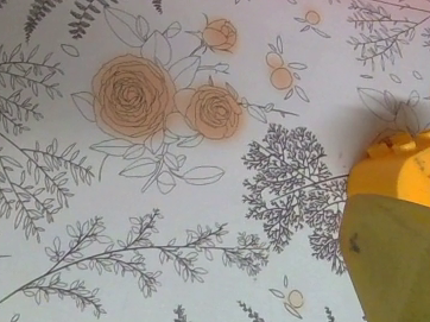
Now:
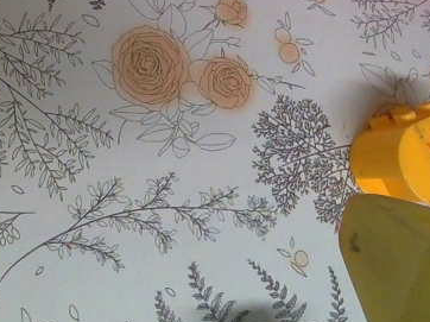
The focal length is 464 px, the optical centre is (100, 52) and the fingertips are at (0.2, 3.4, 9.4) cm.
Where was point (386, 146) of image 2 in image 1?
[385, 177]
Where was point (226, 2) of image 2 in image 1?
[214, 27]
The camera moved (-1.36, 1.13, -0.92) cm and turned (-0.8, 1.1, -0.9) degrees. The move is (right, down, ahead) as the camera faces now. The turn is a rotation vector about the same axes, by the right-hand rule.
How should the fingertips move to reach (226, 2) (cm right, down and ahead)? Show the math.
Match in image 1: (214, 27)
Lens distortion: small
Corrected for the turn = (214, 27) rotated by (0.8, -1.1, 0.9) degrees = (205, 22)
Parallax in x = 205 - 226 = -21 px
Pixels from centre = 205 - 100 = 105 px
Depth = (focal length * move right - pixels from centre * move ahead) / parallax = (464 * (-1.36) - 105 * (-0.92)) / (-21) = (-631.04 - (-96.6)) / (-21) = -534.44 / (-21) = 25.4 cm
Right of the camera = (x - centre x) * depth / focal length = (226 - 100) * 25.4 / 464 = 6.9 cm
Down from the camera = (y - centre y) * depth / focal length = (2 - 52) * 25.4 / 464 = -2.7 cm
Offset = (right, down, depth) - fingertips = (6.9, -2.7, 25.4) - (0.2, 3.4, 9.4) = (6.7, -6.1, 16.0) cm
Between the fingers? no
